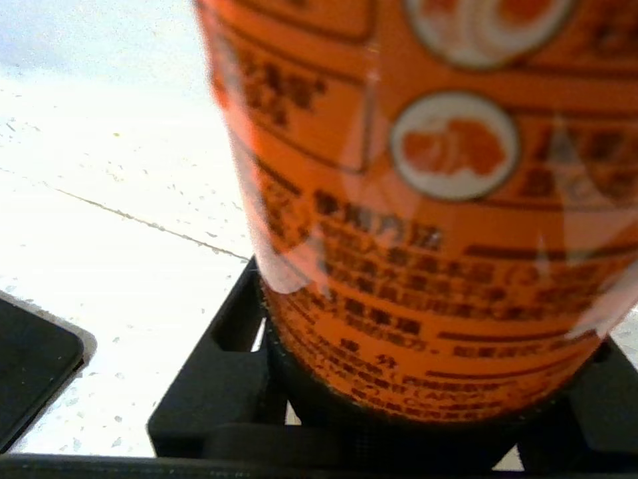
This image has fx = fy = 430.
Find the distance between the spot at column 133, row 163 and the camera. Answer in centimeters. In camera coordinates, the spot at column 133, row 163 has a depth of 17.0 cm.
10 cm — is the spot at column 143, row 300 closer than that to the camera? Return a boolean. false
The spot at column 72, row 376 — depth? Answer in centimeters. From where the picture was taken, the spot at column 72, row 376 is about 15.1 cm away.
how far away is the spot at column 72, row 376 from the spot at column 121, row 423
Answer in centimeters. In the real scene, the spot at column 121, row 423 and the spot at column 72, row 376 are separated by 2.7 cm, point to point.
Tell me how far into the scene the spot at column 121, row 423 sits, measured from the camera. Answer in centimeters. In this image, the depth of the spot at column 121, row 423 is roughly 13.9 cm.
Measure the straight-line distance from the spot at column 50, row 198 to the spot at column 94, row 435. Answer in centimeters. The vector from the spot at column 50, row 198 to the spot at column 94, row 435 has a length of 12.1 cm.
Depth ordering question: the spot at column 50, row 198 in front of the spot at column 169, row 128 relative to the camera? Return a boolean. false
